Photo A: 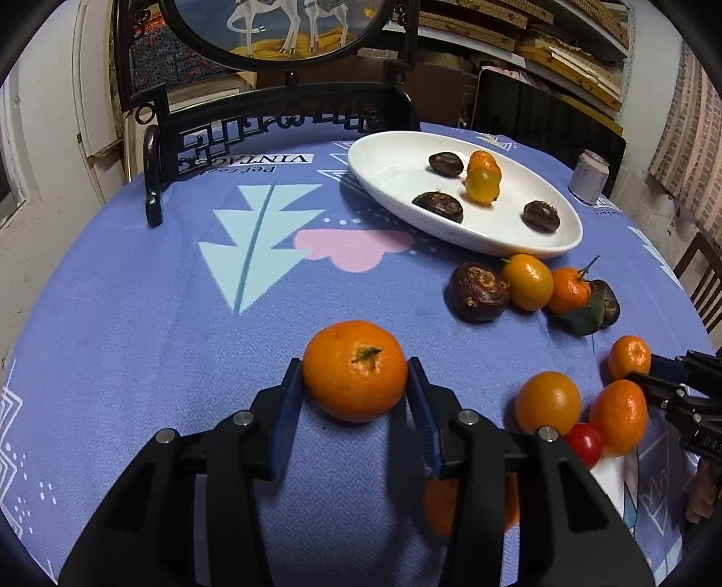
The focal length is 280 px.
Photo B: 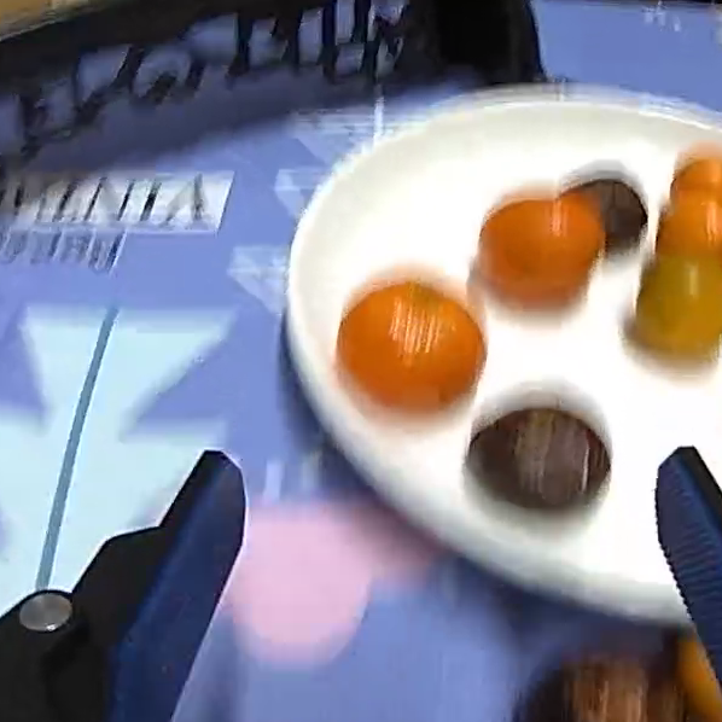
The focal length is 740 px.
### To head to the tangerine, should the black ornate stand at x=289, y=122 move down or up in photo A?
Down

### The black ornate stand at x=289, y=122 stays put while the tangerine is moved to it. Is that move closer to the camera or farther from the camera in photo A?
Farther

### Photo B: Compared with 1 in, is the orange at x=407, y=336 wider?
Yes

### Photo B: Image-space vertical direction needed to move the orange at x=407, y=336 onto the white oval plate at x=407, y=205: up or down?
Up

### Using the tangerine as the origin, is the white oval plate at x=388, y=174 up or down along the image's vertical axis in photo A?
Up

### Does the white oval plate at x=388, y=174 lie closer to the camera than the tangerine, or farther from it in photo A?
Farther

